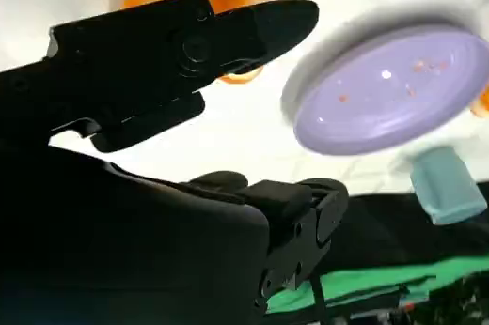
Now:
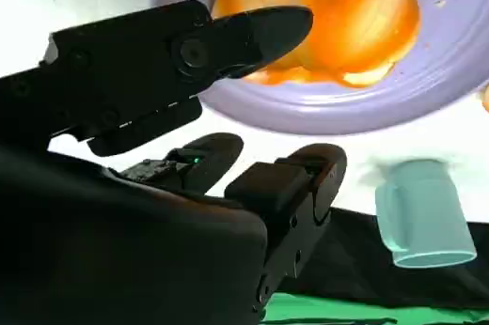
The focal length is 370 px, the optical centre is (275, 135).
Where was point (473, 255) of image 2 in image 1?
[485, 207]
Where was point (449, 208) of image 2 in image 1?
[462, 177]
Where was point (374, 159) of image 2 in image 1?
[403, 154]
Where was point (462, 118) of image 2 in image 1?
[459, 118]
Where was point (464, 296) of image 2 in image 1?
[486, 242]
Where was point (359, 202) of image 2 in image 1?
[394, 185]
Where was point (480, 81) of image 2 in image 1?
[467, 103]
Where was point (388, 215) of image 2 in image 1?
[423, 189]
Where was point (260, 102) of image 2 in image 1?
[336, 139]
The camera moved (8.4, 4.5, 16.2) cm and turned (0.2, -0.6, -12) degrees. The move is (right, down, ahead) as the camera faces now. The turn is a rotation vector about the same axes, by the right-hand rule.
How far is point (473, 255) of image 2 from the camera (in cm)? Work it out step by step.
Match in image 1: (485, 207)
Lens distortion: small
Without the rotation = (485, 207) rotated by (-0.2, 0.6, 12) degrees = (470, 252)
Shift in x = 470 - 473 = -3 px, too small to triangulate
Estimated depth ≈ 35.4 cm
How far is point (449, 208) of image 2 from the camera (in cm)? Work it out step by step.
Match in image 1: (462, 177)
Lens distortion: small
Without the rotation = (462, 177) rotated by (-0.2, 0.6, 12) degrees = (454, 217)
Shift in y = 217 - 208 = 9 px, too small to triangulate
Estimated depth ≈ 36.1 cm
